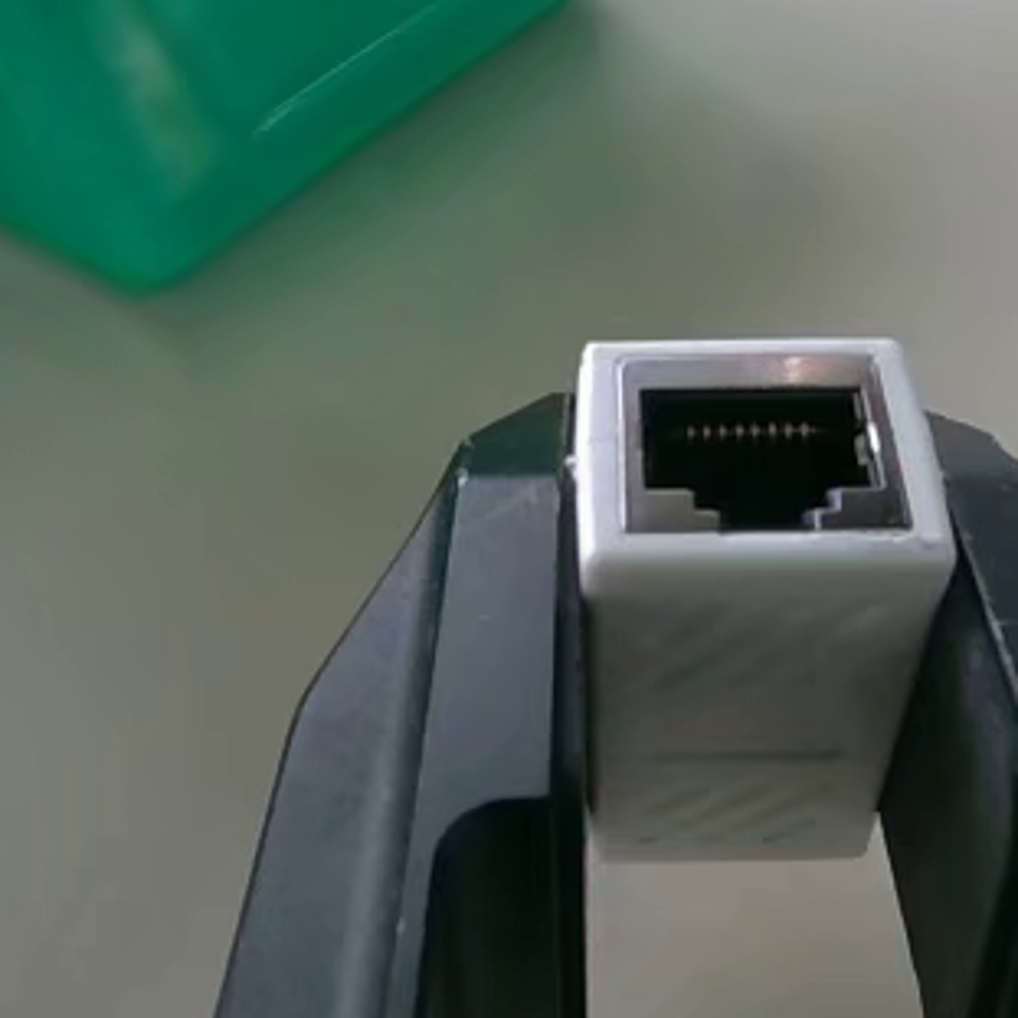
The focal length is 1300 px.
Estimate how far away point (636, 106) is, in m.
0.188
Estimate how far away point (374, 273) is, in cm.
16.0
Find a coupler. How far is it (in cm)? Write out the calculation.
Location: (751, 564)
Edges: (581, 600), (937, 600)
Size in the image = 937 - 581 = 356 px
Actual size ~ 2.0 cm
Depth = focal length * actual size / size in the image = 1300 * 2.0 / 356 = 7.3 cm
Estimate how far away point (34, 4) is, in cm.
11.4
